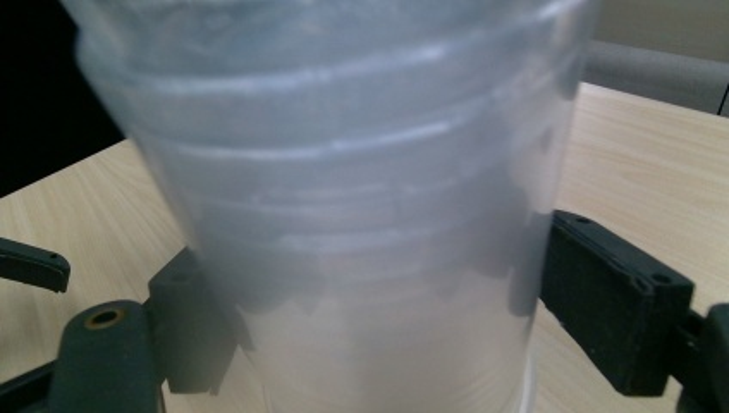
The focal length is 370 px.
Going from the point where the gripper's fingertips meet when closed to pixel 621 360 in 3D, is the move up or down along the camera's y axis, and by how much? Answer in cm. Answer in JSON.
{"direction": "down", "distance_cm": 2.1}

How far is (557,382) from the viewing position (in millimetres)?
174

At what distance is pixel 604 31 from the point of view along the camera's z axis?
1.31 metres

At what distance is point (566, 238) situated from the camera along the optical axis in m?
0.09

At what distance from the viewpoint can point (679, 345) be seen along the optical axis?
0.213ft

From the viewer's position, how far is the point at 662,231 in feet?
0.74

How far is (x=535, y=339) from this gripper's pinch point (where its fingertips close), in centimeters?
12.6

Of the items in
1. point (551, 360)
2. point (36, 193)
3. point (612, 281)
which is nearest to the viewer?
point (612, 281)

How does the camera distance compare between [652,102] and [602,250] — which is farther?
[652,102]

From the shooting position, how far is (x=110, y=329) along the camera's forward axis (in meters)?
0.06

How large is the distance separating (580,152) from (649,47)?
133.0 cm

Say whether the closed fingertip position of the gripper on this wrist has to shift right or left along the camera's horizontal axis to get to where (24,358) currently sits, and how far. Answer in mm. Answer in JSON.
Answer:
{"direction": "left", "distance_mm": 212}

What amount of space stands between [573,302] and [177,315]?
0.08 meters

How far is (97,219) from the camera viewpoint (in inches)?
12.13

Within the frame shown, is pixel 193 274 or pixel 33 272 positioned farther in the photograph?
pixel 33 272

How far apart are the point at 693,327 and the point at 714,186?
0.25m

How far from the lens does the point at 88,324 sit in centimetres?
6.3

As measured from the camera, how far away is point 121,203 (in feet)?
1.04

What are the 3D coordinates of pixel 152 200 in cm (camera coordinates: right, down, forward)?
(-18.0, -0.6, 31.6)

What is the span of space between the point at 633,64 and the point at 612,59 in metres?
0.07

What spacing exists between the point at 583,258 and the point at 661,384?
0.03 m

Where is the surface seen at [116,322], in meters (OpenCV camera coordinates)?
(-0.042, 0.020, 0.063)

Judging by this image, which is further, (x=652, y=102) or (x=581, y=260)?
(x=652, y=102)

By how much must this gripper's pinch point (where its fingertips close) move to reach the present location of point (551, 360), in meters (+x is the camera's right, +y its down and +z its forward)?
(0.083, 0.067, 0.069)

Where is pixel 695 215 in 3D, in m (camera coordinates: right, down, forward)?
(0.208, 0.005, 0.232)

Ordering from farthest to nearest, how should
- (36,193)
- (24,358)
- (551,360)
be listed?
(36,193) → (24,358) → (551,360)

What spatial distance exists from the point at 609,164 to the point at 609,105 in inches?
3.36
